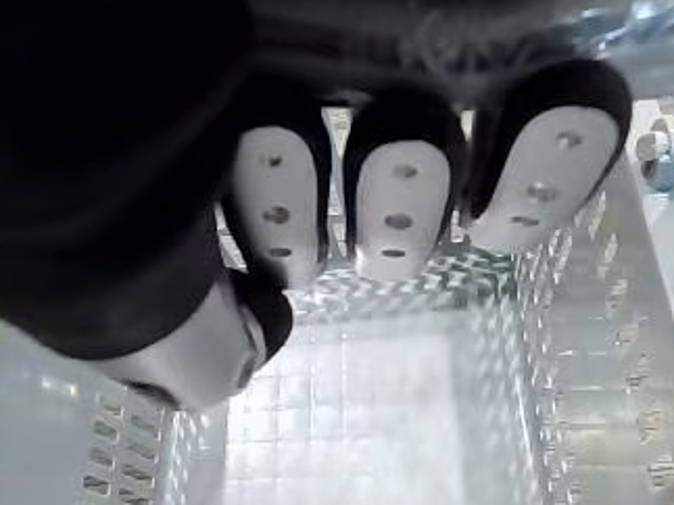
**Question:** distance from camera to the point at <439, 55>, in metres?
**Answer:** That's 0.073 m.

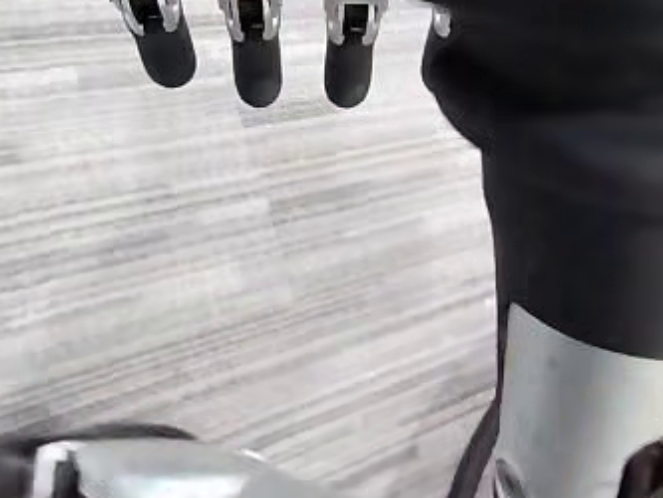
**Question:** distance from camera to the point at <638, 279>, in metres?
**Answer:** That's 0.066 m.

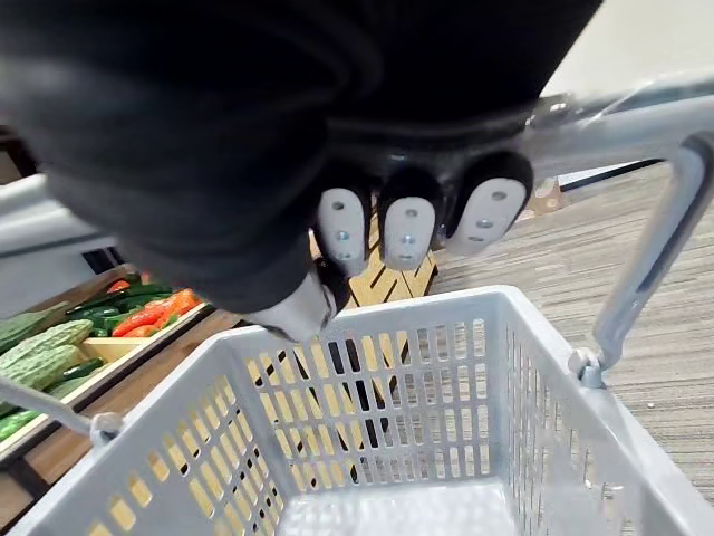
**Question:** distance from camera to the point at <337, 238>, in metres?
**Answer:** That's 0.088 m.

